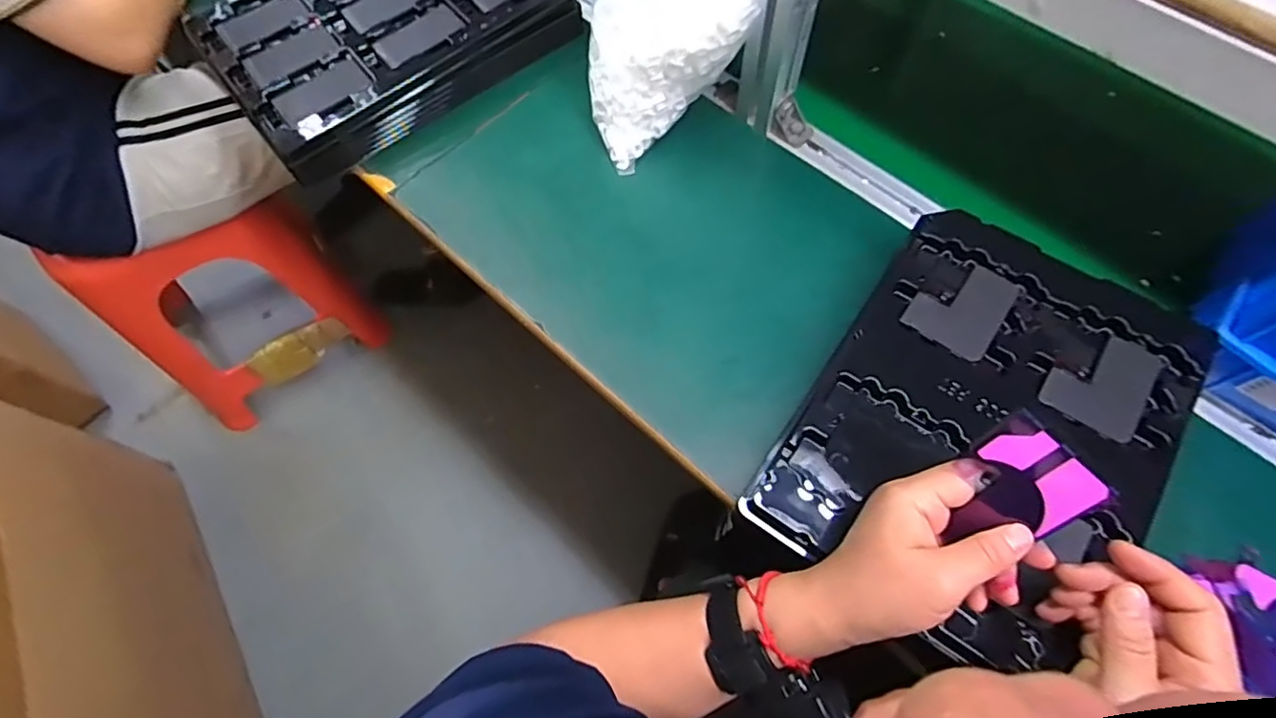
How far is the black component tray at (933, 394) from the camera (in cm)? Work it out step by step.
Endpoints: (1108, 281), (933, 651)
Real size: about 28.4 cm
Apparent size = sqrt((1108 - 933)^2 + (651 - 281)^2) = 409 px
Focal length: about 610 px
Depth = focal length * real size / apparent size = 610 * 28.4 / 409 = 42.4 cm
